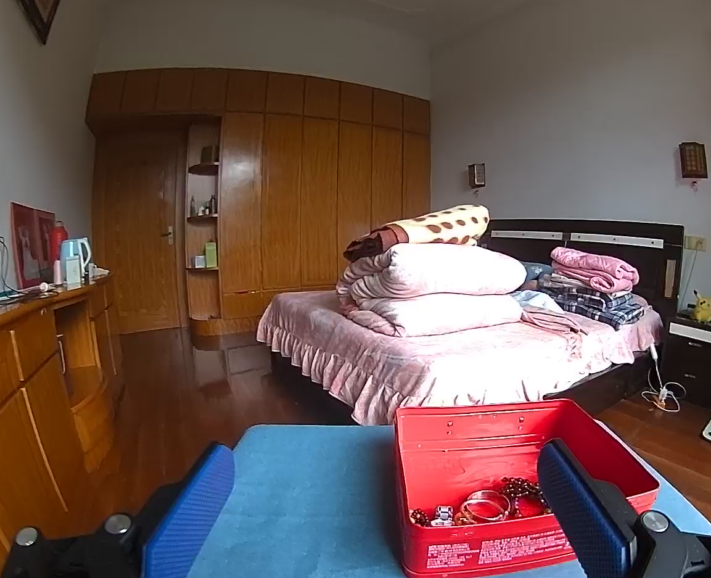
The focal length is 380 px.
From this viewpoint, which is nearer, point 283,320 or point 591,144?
point 283,320

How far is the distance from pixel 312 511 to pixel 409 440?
0.550 feet

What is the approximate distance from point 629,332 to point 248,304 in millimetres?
3045

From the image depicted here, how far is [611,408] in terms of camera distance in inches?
62.13

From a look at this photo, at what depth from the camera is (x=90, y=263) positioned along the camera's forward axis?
1803 millimetres

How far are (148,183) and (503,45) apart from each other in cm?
376.9

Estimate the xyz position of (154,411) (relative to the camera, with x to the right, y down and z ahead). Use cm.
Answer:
(-109.3, 61.9, 175.2)

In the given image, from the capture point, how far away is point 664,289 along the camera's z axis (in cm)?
188.8

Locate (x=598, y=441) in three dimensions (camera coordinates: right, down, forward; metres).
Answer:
(0.288, 0.174, 0.355)

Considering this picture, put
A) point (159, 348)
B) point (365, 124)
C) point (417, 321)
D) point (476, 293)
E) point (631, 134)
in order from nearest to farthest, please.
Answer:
point (417, 321)
point (476, 293)
point (631, 134)
point (159, 348)
point (365, 124)

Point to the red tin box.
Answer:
(483, 553)

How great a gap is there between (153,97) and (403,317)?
125.69 inches

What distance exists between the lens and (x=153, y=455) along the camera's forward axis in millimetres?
1316

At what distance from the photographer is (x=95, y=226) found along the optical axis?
3155mm

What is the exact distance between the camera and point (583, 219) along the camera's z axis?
2.489 meters

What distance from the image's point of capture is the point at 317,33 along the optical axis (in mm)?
3380

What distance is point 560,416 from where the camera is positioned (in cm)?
44.6

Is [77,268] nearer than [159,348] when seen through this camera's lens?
Yes

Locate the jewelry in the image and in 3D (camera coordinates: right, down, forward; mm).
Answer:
(483,506), at (134, 228, 336)
